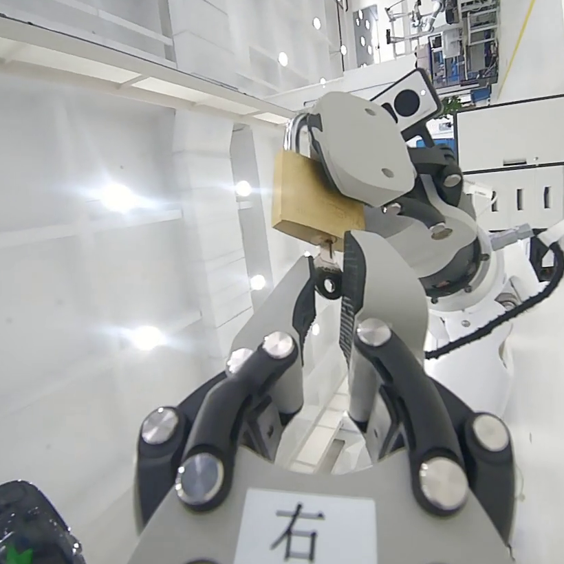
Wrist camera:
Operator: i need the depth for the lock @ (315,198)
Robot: Close to 15.6 cm.
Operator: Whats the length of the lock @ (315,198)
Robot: I'd guess 4.7 cm.
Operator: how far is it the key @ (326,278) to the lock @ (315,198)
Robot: approx 3.8 cm
